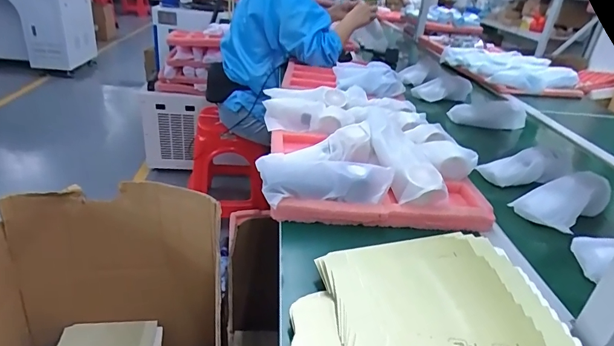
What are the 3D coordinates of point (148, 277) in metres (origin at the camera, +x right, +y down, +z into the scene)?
(-0.399, 0.262, 1.003)

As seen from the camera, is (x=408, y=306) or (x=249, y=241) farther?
(x=249, y=241)

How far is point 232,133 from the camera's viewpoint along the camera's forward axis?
58.35 inches

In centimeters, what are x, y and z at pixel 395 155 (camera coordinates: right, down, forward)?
(12.9, -2.5, 58.2)

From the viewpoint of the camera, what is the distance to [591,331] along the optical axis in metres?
0.391

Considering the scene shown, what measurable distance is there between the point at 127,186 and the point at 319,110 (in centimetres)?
46.8

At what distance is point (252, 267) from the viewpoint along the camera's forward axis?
87.1 cm

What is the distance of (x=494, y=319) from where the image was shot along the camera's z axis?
401 millimetres

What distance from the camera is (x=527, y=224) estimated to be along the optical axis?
66.0 cm

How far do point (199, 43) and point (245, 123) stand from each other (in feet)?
1.722

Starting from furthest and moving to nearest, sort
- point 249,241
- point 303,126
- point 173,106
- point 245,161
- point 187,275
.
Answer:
point 173,106
point 245,161
point 187,275
point 249,241
point 303,126

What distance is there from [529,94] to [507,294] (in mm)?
1124

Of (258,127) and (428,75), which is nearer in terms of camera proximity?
(428,75)

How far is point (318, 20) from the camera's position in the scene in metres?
1.226

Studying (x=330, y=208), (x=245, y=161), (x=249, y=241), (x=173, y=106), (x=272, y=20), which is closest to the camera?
(x=330, y=208)

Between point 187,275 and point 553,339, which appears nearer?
point 553,339

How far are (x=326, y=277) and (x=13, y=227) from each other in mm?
771

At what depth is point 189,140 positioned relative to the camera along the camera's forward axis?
1906 millimetres

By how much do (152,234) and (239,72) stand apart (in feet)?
2.249

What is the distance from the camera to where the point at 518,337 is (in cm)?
38.5

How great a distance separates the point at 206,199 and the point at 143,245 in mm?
232

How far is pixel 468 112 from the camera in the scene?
40.83 inches

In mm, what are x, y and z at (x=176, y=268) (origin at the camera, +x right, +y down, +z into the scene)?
(-324, 238, 992)
